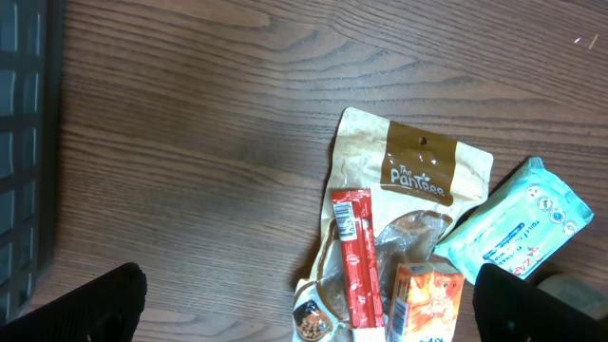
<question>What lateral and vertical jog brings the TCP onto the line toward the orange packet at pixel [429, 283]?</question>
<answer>101 millimetres right, 118 millimetres down</answer>
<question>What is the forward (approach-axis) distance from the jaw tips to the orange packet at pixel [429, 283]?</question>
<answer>113 millimetres</answer>
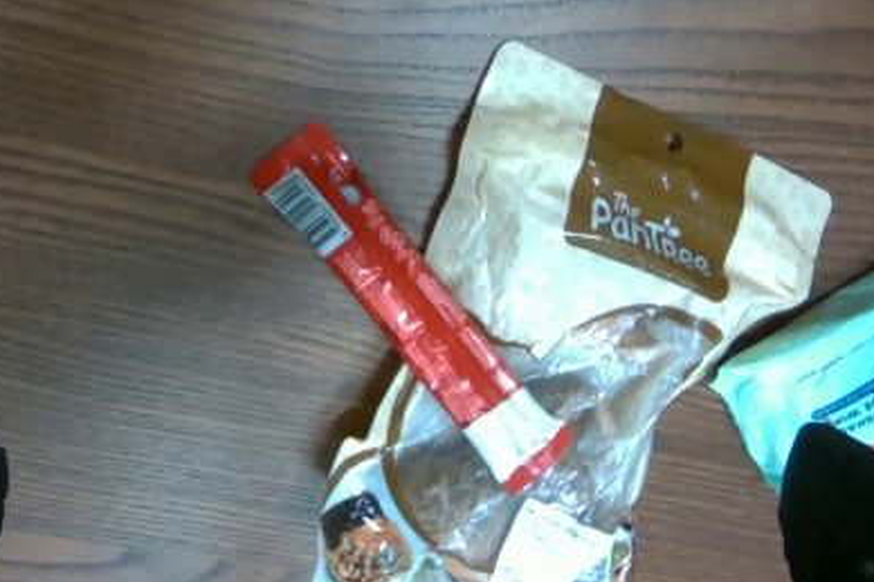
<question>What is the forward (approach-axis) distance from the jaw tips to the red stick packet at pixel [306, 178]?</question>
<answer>171 millimetres</answer>
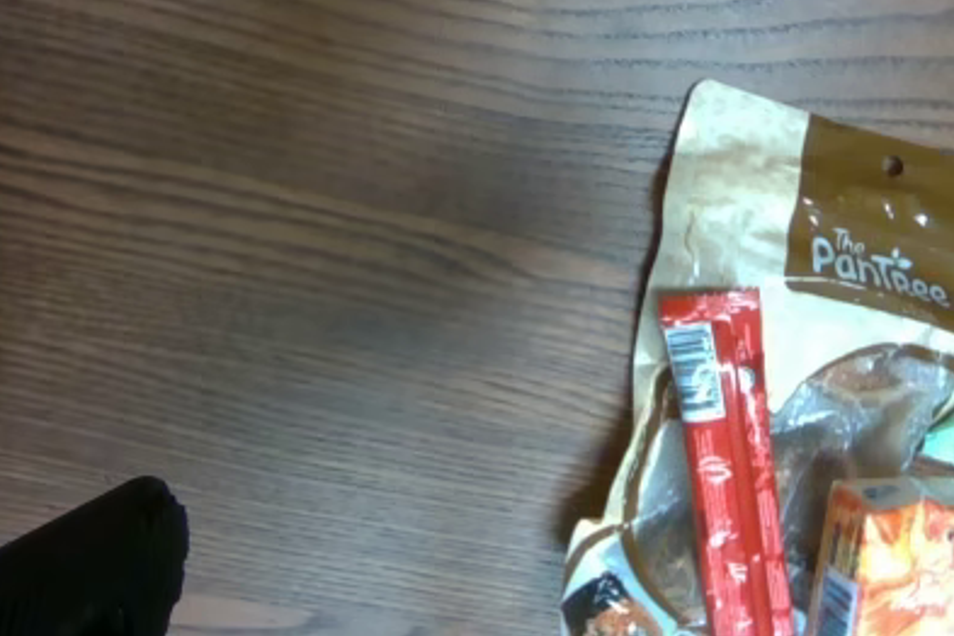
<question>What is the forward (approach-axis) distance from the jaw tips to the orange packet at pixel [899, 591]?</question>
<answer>106 millimetres</answer>
